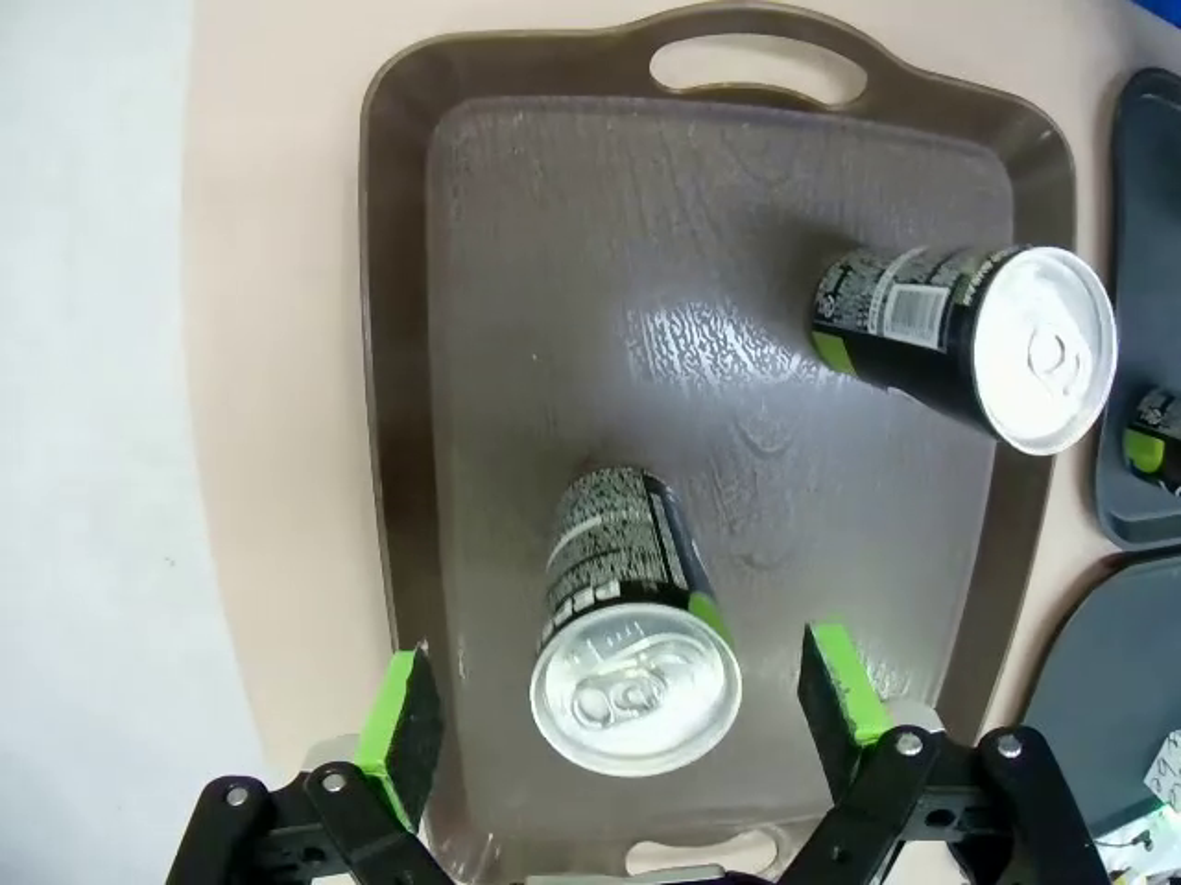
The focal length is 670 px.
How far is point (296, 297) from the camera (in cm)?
24.2
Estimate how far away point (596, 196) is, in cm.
23.6
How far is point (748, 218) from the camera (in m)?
0.240
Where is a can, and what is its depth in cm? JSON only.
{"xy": [637, 681], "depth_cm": 15.6}
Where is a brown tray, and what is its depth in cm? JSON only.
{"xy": [596, 244], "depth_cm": 24.1}
